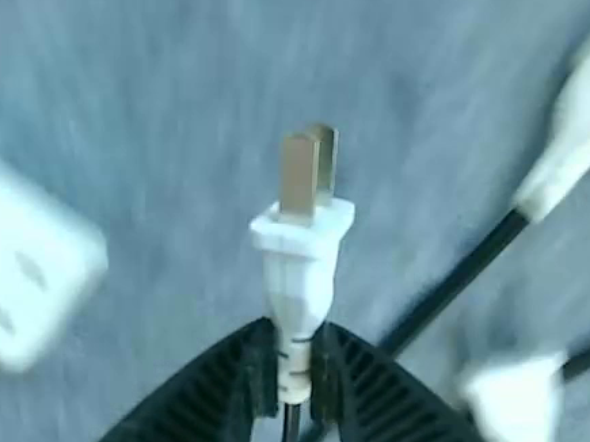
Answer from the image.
- camera to the white two-prong plug seen at (299,251) distance pls
- The white two-prong plug seen at (299,251) appears at a camera distance of 106 mm.
- camera to the spot at (59,403) distance pls
- The spot at (59,403) appears at a camera distance of 155 mm.
- camera to the spot at (341,259) distance pls
- The spot at (341,259) appears at a camera distance of 150 mm.
- camera to the spot at (366,351) distance pls
- The spot at (366,351) appears at a camera distance of 114 mm.
